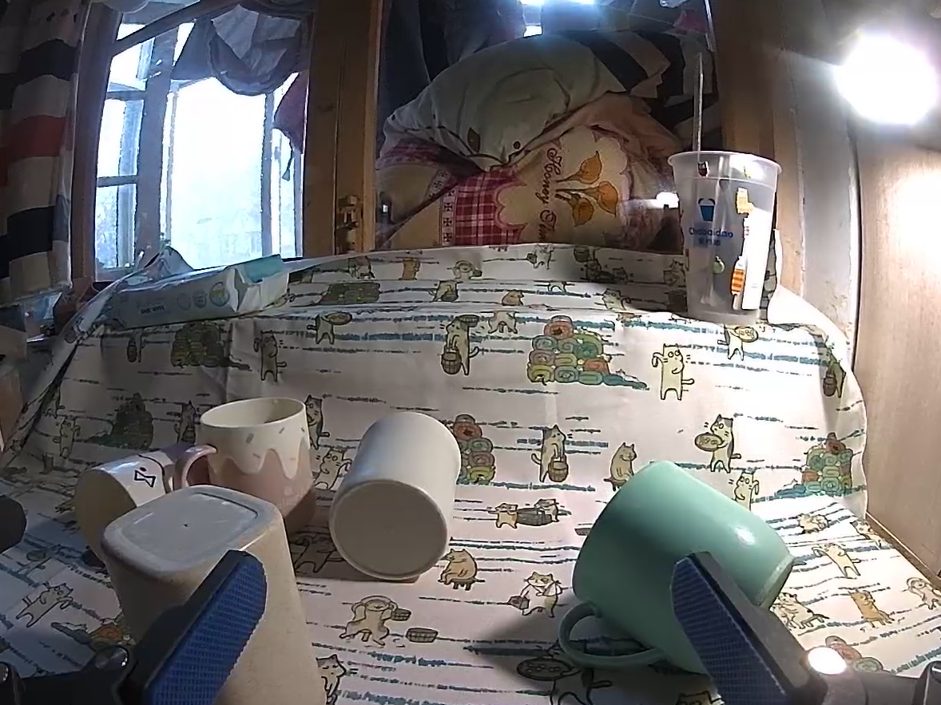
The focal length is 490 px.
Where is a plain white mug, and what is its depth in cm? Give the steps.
Pixel: (396, 495)
Endpoints: (339, 486), (452, 503)
Size in the image = sqrt((452 - 339)^2 + (503 - 486)^2) = 114 px
Actual size: about 6.8 cm
Distance = focal length * actual size / size in the image = 490 * 6.8 / 114 = 29.2 cm
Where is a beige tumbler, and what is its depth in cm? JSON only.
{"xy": [160, 549], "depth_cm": 13.8}
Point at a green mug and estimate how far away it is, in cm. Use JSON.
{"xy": [662, 516], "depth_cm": 21.1}
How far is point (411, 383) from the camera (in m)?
0.451
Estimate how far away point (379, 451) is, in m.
0.312
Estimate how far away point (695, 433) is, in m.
0.414
